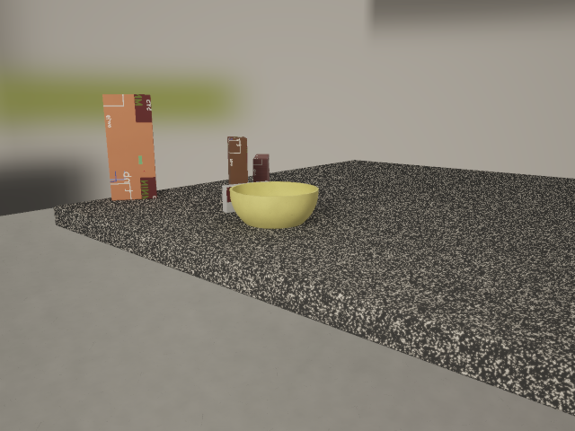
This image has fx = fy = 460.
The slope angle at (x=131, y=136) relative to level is 90 deg.
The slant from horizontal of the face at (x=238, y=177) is 90 deg.
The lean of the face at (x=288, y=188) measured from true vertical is 5 deg.
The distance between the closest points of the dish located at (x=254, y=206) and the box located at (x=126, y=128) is 18.6 cm.
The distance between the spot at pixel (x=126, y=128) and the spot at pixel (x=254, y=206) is 29.1 cm.
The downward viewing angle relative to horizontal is 13 deg.
